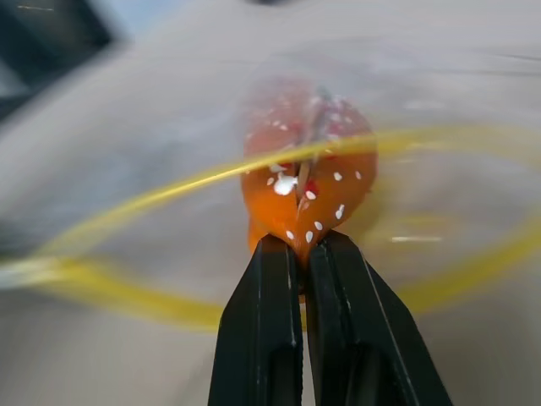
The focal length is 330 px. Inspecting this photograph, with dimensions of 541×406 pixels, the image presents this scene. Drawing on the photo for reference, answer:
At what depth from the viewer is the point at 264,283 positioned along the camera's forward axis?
6.9 centimetres

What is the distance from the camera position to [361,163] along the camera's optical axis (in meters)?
0.10

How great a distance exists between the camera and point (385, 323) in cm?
6.0

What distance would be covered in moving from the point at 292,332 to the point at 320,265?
1.9cm

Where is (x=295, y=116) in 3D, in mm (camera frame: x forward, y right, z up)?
(112, 10, 29)

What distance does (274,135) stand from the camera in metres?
0.11

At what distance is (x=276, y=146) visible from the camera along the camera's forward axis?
0.10m

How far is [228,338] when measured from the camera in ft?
0.20

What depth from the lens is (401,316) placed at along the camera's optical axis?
0.06 m

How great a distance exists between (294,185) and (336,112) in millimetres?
41

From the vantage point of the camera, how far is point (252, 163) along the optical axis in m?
0.10

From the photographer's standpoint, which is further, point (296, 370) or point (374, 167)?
point (374, 167)

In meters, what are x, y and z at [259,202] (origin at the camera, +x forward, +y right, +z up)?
(0.091, -0.002, 0.000)

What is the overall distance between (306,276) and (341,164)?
0.110 feet

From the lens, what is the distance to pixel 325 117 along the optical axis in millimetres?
109

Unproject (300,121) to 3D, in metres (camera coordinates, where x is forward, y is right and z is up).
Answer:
(0.108, 0.011, 0.027)
